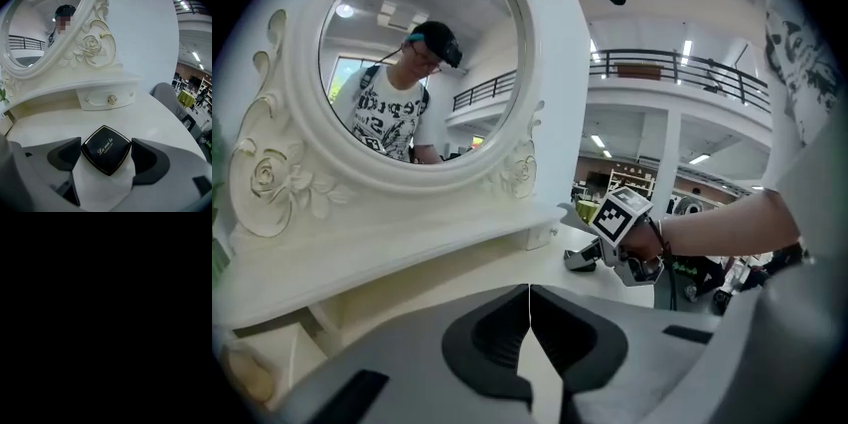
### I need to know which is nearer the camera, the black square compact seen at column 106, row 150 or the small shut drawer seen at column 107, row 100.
The black square compact

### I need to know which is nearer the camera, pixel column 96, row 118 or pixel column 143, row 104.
Pixel column 96, row 118

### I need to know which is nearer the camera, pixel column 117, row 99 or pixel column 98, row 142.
Pixel column 98, row 142

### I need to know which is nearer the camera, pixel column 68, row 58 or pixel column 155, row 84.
Pixel column 68, row 58

